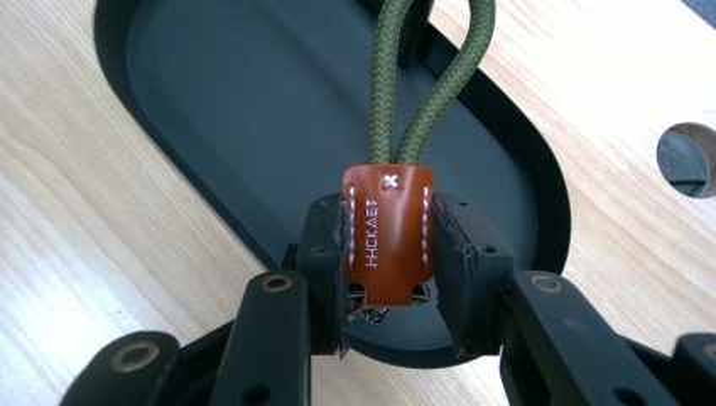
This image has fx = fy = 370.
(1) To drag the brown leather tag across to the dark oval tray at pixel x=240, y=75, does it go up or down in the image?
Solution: Up
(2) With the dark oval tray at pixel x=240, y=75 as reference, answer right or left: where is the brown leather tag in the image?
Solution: Right
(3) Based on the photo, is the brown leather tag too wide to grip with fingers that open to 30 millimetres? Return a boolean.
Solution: False
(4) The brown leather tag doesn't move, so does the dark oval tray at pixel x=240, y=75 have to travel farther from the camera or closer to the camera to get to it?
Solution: Closer
